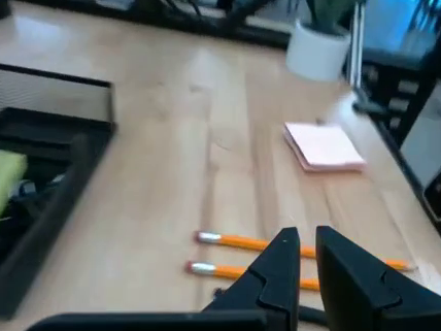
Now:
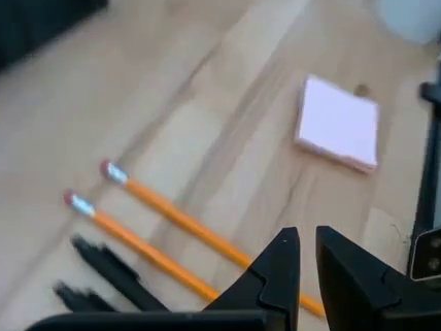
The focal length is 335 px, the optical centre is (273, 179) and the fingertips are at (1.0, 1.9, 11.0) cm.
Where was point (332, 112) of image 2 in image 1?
[317, 138]
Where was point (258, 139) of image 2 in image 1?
[280, 177]
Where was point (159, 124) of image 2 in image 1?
[210, 195]
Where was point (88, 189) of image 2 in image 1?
[194, 256]
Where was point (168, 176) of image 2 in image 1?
[241, 224]
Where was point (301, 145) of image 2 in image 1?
[311, 169]
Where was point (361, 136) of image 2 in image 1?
[344, 147]
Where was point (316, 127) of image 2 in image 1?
[317, 151]
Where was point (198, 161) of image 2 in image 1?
[253, 207]
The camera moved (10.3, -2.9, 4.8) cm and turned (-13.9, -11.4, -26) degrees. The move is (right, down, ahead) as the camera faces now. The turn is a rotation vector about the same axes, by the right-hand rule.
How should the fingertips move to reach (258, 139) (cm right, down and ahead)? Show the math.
Same point in image 1: (280, 177)
Lens distortion: small
With the camera's turn undone = (280, 177) rotated by (13.9, 11.4, 26) degrees = (366, 115)
Disparity in x = 366 - 258 = 108 px
Pixels from centre = 366 - 273 = 93 px
Depth = (focal length * move right - pixels from centre * move ahead) / disparity = (335 * 10.3 - 93 * 4.8) / 108 = (3450.5 - 446.4) / 108 = 3004.1 / 108 = 27.8 cm
Right of the camera = (x - centre x) * depth / focal length = (258 - 273) * 27.8 / 335 = -1.2 cm
Down from the camera = (y - centre y) * depth / focal length = (139 - 179) * 27.8 / 335 = -3.3 cm
From the fingertips = (right, down, depth) - fingertips = (-1.2, -3.3, 27.8) - (1.0, 1.9, 11.0) = (-2.2, -5.2, 16.8) cm
Between the fingers? no
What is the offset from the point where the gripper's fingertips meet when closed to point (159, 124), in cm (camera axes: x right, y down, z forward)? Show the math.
Same point in image 1: (210, 195)
Lens distortion: small
With the camera's turn undone = (210, 195) rotated by (13.9, 11.4, 26) degrees = (293, 101)
Disparity in x = 293 - 159 = 134 px
Pixels from centre = 293 - 273 = 20 px
Depth = (focal length * move right - pixels from centre * move ahead) / disparity = (335 * 10.3 - 20 * 4.8) / 134 = (3450.5 - 96) / 134 = 3354.5 / 134 = 25.0 cm
Right of the camera = (x - centre x) * depth / focal length = (159 - 273) * 25.0 / 335 = -8.5 cm
Down from the camera = (y - centre y) * depth / focal length = (124 - 179) * 25.0 / 335 = -4.1 cm
From the fingertips = (right, down, depth) - fingertips = (-8.5, -4.1, 25.0) - (1.0, 1.9, 11.0) = (-9.5, -6.0, 14.0) cm
Between the fingers? no
